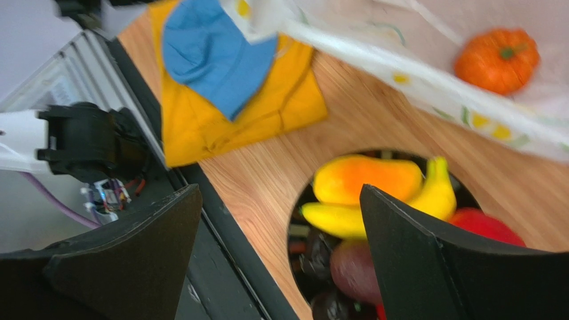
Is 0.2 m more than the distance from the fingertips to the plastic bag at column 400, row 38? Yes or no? No
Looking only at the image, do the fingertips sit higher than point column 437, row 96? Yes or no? No.
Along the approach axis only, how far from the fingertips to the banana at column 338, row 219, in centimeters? It's 5.9 cm.
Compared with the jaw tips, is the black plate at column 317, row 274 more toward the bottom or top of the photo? The black plate at column 317, row 274 is nearer the bottom of the photo than the jaw tips.
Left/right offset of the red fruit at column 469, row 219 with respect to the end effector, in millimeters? Around 177 mm right.
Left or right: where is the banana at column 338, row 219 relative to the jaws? Right, no doubt.
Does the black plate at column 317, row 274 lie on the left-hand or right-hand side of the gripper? Going by the photo, right.
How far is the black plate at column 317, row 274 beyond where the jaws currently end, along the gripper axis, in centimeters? Estimated 1.8 cm.
